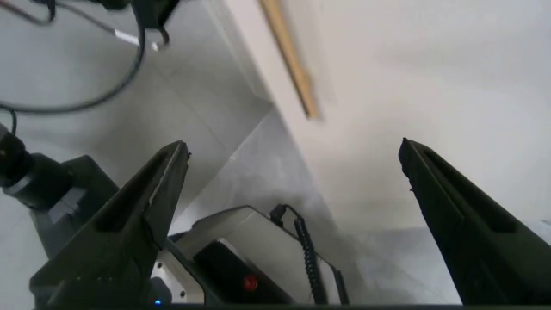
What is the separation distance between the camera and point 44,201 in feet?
1.499

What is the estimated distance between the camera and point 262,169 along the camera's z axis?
99.7 cm

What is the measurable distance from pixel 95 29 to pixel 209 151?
0.489 metres

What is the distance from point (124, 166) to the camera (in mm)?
817

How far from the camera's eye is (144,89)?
29.85 inches

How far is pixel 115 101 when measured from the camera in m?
0.725

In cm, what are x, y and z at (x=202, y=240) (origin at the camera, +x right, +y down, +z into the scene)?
(-16.5, 20.1, 65.4)

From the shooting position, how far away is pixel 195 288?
384 mm

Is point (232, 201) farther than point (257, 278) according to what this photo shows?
Yes

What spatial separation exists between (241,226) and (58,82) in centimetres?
52.4

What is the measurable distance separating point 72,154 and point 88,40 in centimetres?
28.6

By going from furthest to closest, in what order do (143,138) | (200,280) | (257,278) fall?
(143,138), (257,278), (200,280)

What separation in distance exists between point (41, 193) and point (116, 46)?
1.288 feet

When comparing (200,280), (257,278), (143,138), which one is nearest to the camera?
(200,280)

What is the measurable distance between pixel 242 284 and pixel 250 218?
0.464 feet

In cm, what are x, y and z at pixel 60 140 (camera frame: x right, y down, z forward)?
(-51.9, -3.4, 68.3)

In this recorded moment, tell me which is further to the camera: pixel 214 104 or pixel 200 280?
pixel 214 104

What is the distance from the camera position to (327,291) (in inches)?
23.31

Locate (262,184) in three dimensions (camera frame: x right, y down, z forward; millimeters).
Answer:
(-39, 104, 972)

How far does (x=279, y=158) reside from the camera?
98.1cm

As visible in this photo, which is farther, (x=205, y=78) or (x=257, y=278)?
(x=205, y=78)

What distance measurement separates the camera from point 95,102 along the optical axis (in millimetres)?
693

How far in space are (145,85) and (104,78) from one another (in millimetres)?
100
